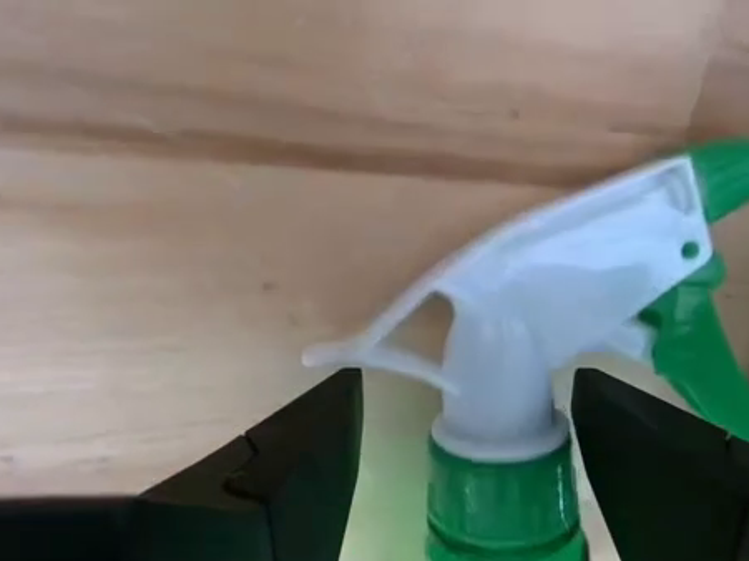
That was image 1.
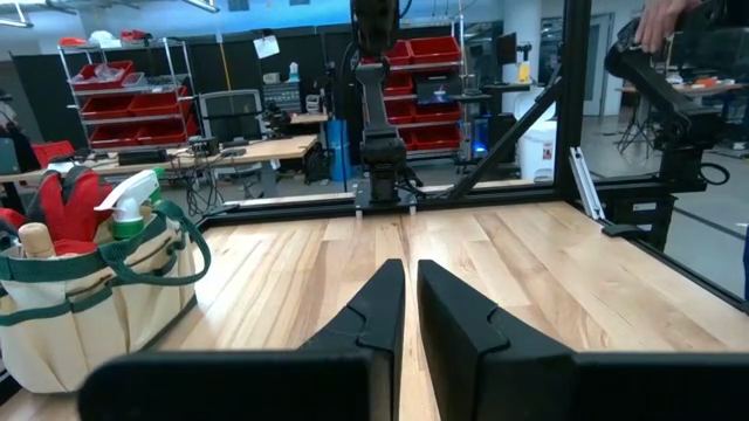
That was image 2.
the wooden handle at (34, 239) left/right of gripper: left
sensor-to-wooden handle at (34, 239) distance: 12.4 inches
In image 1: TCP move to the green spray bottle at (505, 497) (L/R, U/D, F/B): right 0.2 inches, down 0.4 inches, back 0.7 inches
